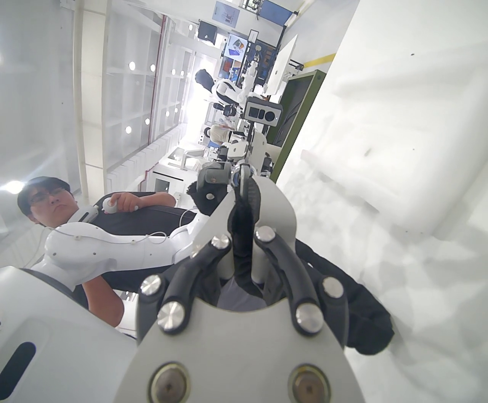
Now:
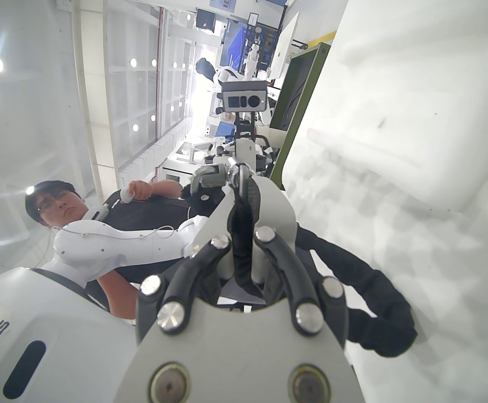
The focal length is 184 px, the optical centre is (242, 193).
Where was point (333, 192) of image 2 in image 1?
[322, 210]
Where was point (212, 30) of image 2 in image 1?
[212, 42]
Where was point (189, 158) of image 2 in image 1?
[181, 164]
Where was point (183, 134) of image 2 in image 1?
[176, 140]
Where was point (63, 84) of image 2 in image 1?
[58, 80]
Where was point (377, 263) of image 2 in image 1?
[360, 278]
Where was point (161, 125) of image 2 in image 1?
[154, 129]
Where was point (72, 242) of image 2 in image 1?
[64, 244]
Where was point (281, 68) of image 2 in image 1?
[278, 85]
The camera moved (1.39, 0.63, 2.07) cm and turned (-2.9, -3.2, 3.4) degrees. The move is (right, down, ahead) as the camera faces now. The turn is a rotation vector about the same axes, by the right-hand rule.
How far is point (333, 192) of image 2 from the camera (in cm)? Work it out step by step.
Match in image 1: (322, 210)
Lens distortion: small
With the camera's turn undone = (322, 210) rotated by (2.9, 3.2, -3.4) degrees = (335, 196)
Parallax in y = 196 − 192 = 4 px, too small to triangulate
Depth by eye ≈ 31.3 cm
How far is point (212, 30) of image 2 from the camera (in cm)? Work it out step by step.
Match in image 1: (212, 42)
Lens distortion: too large to triangulate
Depth by eye ≈ 540.1 cm
